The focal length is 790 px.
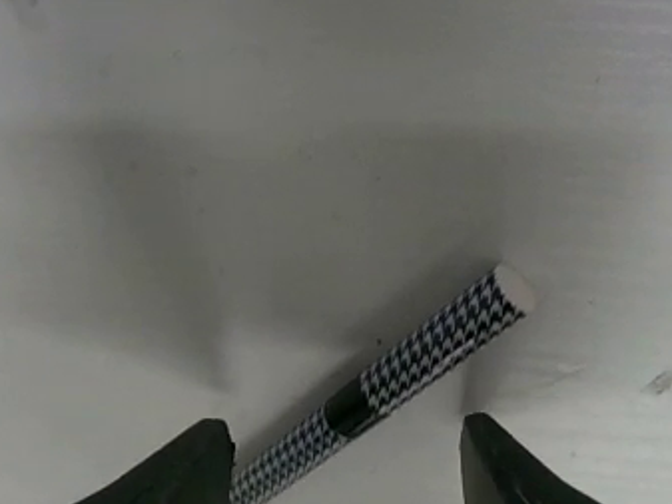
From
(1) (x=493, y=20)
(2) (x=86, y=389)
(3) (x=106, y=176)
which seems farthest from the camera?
(2) (x=86, y=389)

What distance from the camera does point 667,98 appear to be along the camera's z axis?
0.108 meters

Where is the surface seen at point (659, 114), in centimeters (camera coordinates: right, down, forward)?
(4.5, -1.9, 10.9)

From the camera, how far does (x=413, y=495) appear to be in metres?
0.165

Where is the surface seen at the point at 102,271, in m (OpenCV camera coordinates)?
(-0.042, 0.004, 0.145)

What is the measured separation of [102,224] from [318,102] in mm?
46

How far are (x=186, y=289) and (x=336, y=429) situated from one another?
0.126ft

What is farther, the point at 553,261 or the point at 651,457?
the point at 651,457

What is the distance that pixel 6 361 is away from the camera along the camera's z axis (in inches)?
6.49

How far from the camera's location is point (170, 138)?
126 mm

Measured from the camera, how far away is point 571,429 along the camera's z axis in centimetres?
14.6

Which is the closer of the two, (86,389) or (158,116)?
(158,116)

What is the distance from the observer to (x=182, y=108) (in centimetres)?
12.3

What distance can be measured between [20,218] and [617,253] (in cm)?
10.1

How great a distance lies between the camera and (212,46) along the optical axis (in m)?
0.116

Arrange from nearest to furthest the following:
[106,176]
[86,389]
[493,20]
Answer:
[493,20], [106,176], [86,389]

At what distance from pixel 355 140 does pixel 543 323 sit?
4.5 cm

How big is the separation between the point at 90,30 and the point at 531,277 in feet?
0.253

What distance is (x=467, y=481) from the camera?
0.432 ft

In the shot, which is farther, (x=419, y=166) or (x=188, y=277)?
(x=188, y=277)

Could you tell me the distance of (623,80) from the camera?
10.7 centimetres

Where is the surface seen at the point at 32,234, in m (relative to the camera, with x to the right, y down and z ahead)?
(-0.054, -0.003, 0.143)

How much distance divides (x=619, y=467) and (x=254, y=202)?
87 millimetres
